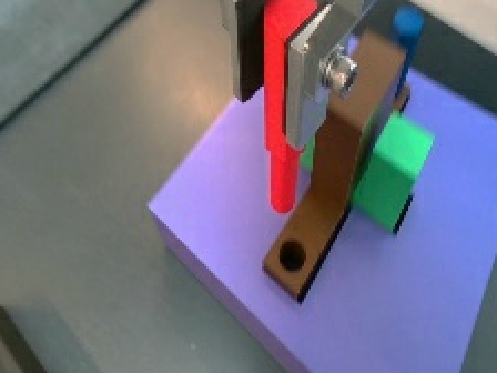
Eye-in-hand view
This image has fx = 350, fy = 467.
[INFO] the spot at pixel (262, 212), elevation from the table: 5.3 centimeters.
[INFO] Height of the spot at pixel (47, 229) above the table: 0.0 centimeters.
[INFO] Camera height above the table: 28.8 centimeters.
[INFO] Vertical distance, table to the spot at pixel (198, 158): 5.3 centimeters.
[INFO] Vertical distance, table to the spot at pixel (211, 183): 5.3 centimeters.
